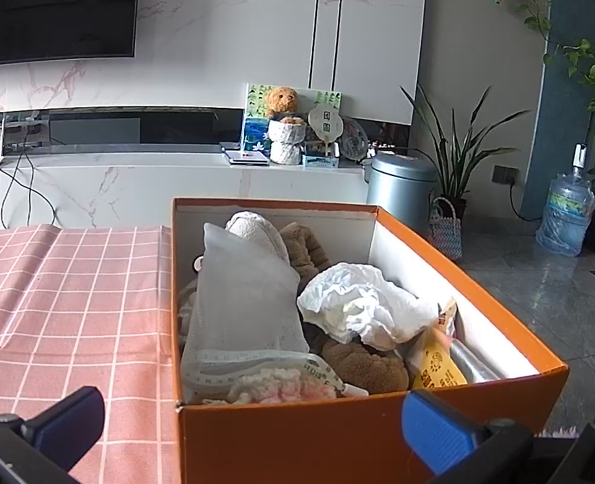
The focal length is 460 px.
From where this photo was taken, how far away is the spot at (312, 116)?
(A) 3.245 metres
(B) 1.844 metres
(B)
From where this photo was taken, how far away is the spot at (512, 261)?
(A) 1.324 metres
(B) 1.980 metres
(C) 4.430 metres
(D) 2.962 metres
(B)
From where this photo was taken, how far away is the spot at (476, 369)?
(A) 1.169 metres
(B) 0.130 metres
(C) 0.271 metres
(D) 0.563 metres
(C)
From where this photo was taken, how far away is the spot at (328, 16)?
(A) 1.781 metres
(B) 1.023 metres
(A)
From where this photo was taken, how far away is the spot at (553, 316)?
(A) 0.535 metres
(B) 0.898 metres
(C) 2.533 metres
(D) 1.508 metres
(D)
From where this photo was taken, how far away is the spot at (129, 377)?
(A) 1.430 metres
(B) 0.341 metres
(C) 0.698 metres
(B)
